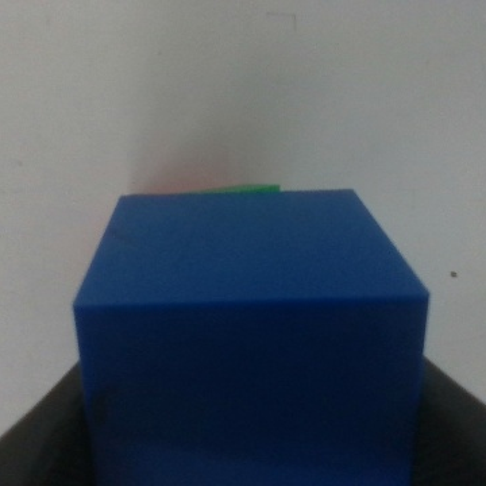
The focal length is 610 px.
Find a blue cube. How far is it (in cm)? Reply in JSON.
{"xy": [251, 304], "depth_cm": 9.9}
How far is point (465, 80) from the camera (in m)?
0.296
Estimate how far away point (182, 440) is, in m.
0.098
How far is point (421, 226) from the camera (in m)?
0.301
